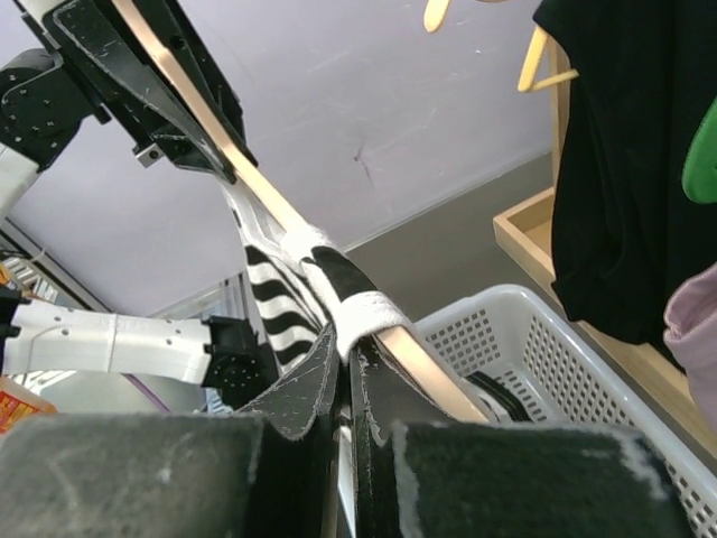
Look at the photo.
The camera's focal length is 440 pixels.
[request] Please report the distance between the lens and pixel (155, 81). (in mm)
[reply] 236
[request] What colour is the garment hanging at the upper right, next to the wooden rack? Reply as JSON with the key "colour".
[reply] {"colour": "black"}
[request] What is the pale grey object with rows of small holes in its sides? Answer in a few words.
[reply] A plastic laundry basket.
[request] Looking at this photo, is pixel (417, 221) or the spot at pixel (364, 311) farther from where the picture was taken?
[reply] pixel (417, 221)
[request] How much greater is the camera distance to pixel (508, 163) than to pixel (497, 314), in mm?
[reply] 324
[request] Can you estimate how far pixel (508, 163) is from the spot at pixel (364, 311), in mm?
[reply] 788
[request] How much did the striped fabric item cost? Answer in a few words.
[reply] Can't tell from the photo.
